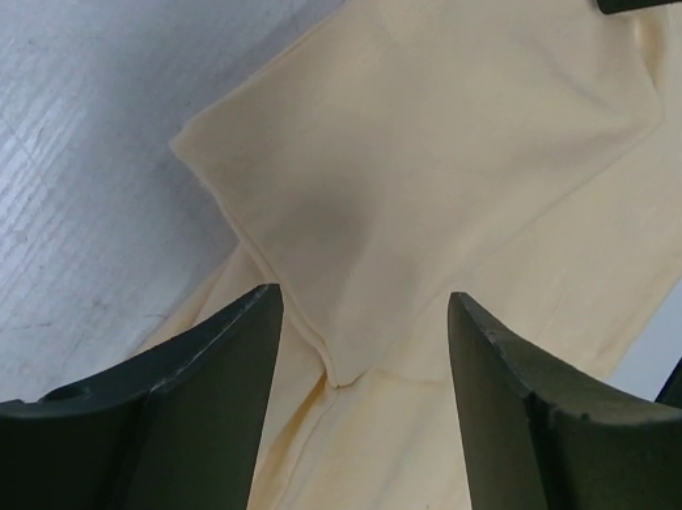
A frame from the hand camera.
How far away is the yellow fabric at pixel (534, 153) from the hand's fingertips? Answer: 10.9 centimetres
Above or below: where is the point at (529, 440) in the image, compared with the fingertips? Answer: below
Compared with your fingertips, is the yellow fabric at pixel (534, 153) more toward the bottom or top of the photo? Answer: top
